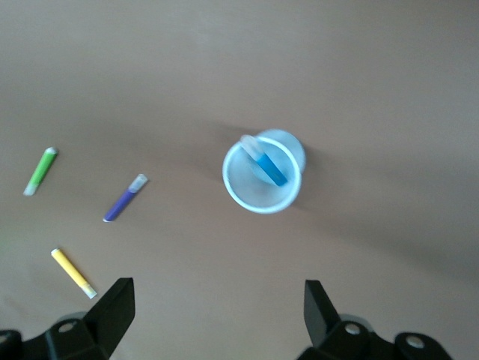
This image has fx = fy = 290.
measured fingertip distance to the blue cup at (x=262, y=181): 27.3 cm
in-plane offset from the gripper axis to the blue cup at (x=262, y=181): right by 4.4 cm, then up by 2.9 cm
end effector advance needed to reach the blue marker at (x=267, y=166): 19.4 cm
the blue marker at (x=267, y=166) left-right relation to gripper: right
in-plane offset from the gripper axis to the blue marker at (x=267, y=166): right by 4.4 cm, then up by 5.6 cm
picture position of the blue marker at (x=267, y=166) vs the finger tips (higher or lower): higher
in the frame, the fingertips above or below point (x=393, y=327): above
